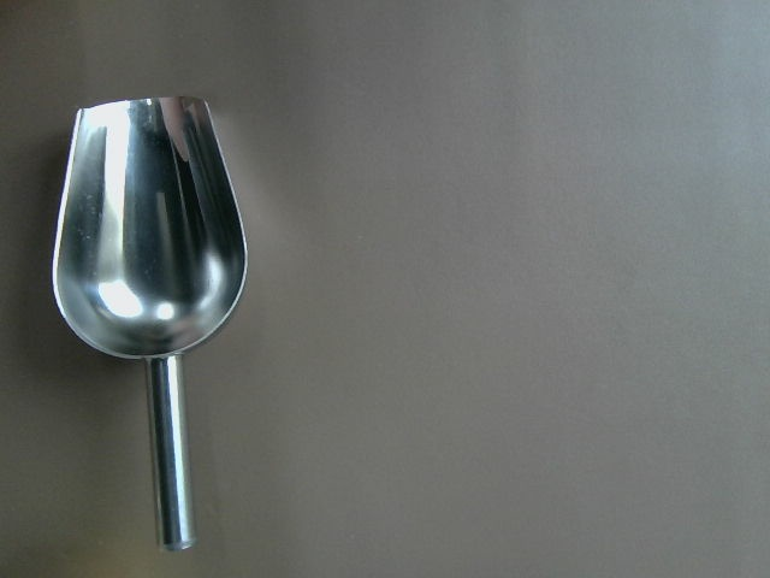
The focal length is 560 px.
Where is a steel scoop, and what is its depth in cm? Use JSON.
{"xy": [150, 249], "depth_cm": 30.3}
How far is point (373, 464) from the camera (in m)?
0.332
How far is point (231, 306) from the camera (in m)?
0.279
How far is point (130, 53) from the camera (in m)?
0.316
